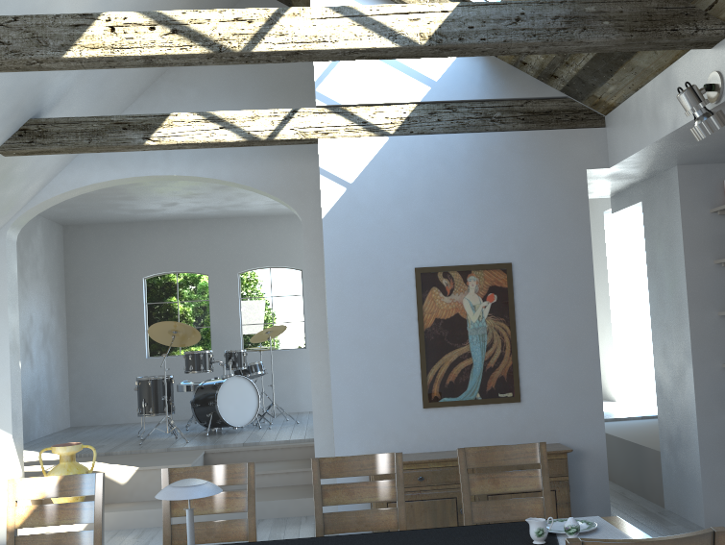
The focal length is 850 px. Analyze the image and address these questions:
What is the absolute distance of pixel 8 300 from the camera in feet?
24.5

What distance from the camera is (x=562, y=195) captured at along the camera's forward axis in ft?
21.2

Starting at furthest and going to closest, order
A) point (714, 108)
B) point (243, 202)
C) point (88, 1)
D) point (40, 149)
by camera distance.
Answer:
1. point (243, 202)
2. point (40, 149)
3. point (88, 1)
4. point (714, 108)

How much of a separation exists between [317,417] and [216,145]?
101 inches

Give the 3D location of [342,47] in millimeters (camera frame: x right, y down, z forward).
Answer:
(-104, -1169, 4457)

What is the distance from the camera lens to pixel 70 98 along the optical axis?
661 centimetres

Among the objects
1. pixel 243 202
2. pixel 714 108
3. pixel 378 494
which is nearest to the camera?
pixel 378 494

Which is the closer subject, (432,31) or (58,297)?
(432,31)

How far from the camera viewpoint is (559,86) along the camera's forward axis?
6.45 metres

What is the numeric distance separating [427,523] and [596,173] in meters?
2.99

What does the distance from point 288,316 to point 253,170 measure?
5.40 metres

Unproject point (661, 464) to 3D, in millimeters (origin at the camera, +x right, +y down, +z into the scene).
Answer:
(2528, 1626, 7118)

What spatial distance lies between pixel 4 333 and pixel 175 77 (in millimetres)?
2684

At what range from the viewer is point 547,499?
4280mm

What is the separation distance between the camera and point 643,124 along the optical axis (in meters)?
5.77

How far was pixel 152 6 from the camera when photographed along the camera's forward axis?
648cm

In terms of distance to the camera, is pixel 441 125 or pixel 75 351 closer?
pixel 441 125

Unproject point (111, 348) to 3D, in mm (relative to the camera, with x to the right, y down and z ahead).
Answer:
(-3664, 1112, 12554)

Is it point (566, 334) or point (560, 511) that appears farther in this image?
point (566, 334)

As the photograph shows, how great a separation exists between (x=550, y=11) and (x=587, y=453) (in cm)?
335

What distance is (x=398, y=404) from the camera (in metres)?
6.29

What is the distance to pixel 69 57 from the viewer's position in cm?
439

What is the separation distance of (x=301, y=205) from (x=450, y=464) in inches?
112
